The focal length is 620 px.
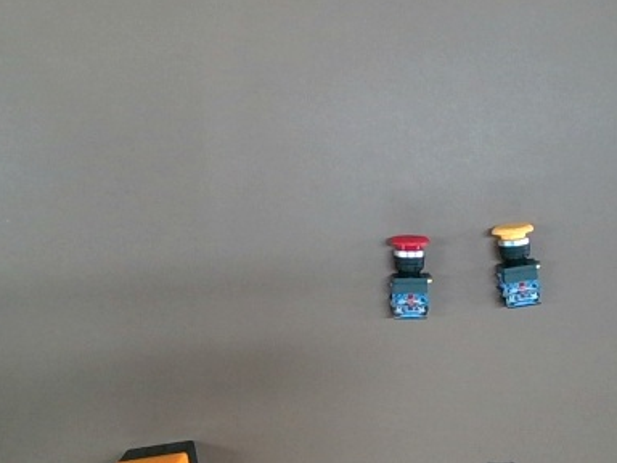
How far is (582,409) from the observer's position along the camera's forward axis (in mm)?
609

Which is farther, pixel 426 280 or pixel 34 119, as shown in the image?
pixel 34 119

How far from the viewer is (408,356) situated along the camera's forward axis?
0.616 m

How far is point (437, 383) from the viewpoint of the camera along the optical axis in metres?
0.616

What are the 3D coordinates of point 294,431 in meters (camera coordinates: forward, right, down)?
(0.627, -0.013, 0.203)

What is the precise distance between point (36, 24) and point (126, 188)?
0.582 feet

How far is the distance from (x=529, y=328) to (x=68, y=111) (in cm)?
50.1

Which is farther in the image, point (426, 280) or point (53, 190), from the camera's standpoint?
point (53, 190)

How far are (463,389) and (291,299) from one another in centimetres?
19.6

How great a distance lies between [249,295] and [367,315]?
0.118 m

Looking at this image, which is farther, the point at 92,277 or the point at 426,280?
the point at 92,277

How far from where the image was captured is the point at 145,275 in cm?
62.5

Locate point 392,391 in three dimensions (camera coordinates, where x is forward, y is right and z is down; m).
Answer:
(0.619, 0.085, 0.161)

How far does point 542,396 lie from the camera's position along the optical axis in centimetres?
61.0

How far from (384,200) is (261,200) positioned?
0.396 feet

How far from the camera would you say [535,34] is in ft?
1.927

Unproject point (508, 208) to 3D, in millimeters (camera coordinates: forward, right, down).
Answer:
(600, 196, -23)

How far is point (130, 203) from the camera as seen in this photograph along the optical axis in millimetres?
621

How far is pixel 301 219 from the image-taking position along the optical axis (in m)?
0.613

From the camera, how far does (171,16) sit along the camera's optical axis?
0.607 metres

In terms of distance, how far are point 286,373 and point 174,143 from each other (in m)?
0.252
